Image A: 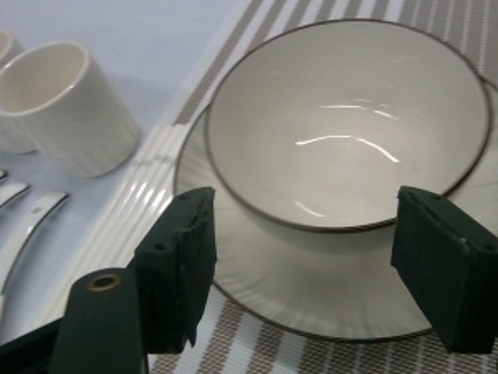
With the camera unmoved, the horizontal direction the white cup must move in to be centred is right.
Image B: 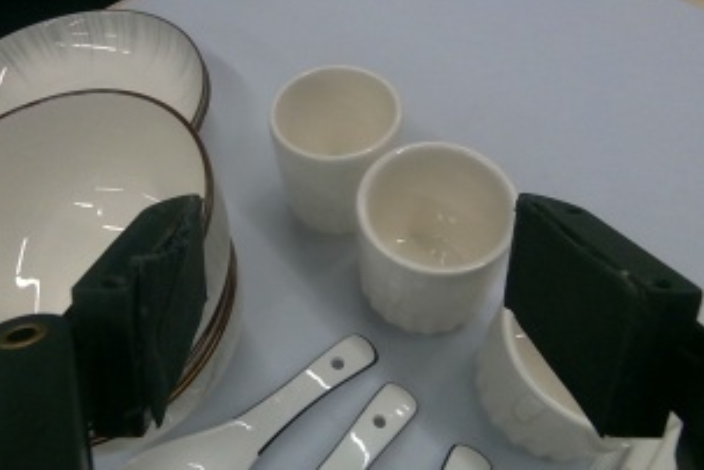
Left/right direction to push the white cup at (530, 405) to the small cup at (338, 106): left.
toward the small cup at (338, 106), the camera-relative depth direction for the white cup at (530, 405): farther
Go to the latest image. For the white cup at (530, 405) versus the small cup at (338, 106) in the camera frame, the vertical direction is down.
